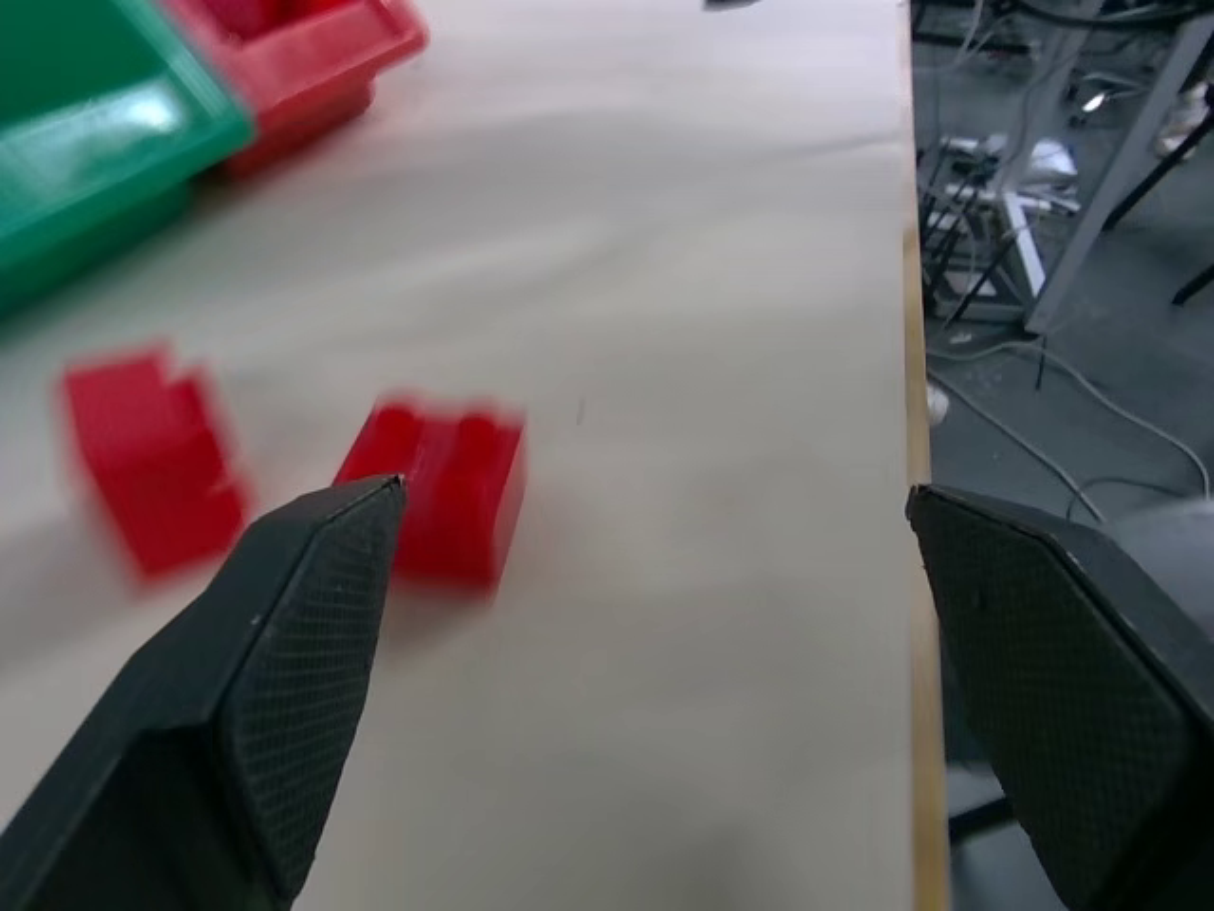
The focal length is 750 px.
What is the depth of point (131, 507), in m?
0.131
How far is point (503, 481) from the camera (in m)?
0.142
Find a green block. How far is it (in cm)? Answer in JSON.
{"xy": [116, 112], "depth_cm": 21.3}
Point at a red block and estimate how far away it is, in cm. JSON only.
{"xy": [141, 422], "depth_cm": 13.1}
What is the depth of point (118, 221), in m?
0.224
